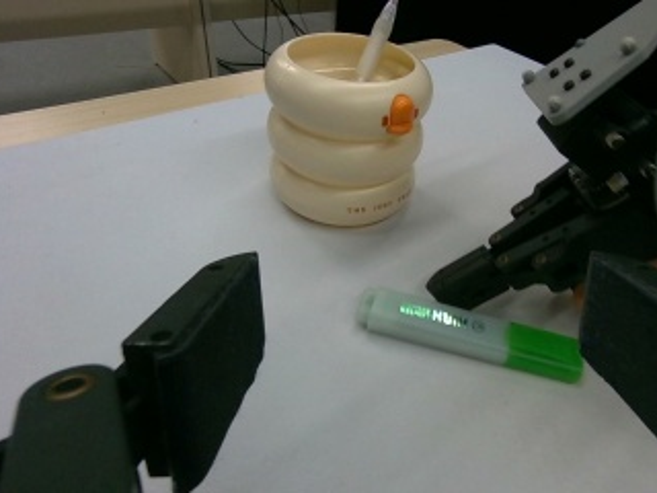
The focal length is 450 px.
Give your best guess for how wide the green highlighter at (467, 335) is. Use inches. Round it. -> Probably around 1in.
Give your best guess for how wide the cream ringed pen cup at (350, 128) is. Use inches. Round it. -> Probably around 4in.
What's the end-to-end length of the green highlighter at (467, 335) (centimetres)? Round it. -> 12cm, roughly.
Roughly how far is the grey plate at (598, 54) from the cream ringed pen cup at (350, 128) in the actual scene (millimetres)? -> About 126mm apart.
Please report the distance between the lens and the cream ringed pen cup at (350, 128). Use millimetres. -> Approximately 246mm.
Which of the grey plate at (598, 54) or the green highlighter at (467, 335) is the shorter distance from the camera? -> The grey plate, by the look of it.
